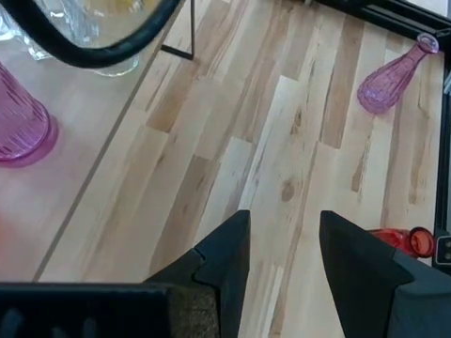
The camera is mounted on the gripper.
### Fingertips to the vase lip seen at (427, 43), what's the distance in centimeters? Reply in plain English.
About 42.6 cm.

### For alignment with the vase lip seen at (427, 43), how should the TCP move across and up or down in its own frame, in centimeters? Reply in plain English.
The gripper should go 21.8 cm right and 8.0 cm up.

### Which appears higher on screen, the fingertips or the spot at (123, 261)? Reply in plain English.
In the shot, the fingertips appear higher than the spot at (123, 261).

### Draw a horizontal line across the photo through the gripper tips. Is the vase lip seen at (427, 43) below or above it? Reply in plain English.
In the photo, the vase lip seen at (427, 43) is above the gripper tips.

